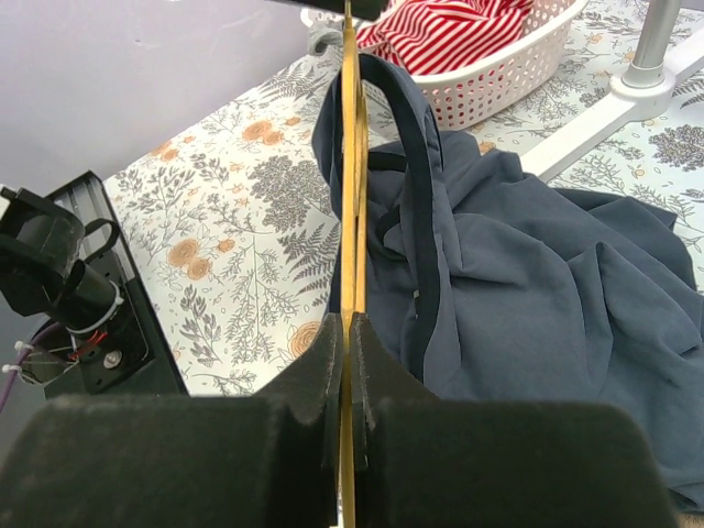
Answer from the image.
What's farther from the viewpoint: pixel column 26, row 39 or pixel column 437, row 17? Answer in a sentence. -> Between pixel column 26, row 39 and pixel column 437, row 17, the greater distance from the camera belongs to pixel column 26, row 39.
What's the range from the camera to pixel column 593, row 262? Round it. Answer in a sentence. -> The camera is separated from pixel column 593, row 262 by 28 cm.
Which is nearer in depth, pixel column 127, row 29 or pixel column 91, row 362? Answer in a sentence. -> When pixel column 127, row 29 and pixel column 91, row 362 are compared by distance to the camera, the closer is pixel column 91, row 362.
